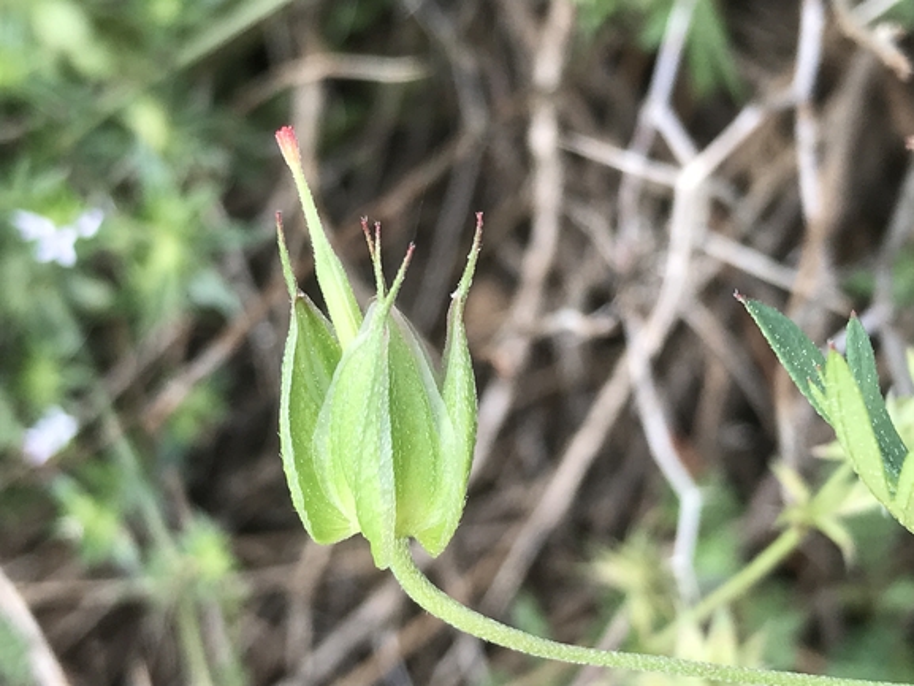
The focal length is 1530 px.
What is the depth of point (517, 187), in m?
0.142
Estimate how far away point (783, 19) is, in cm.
13.4
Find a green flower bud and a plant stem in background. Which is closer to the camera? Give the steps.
Green flower bud: at (373, 406), depth ≈ 6.6 cm
Plant stem in background: at (740, 580), depth ≈ 10.3 cm
Depths: 6.6 < 10.3
Answer: green flower bud
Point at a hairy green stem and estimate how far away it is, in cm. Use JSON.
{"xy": [575, 653], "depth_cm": 6.6}
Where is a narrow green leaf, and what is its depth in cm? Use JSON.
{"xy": [875, 401], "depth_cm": 6.8}
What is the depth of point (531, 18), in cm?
13.4
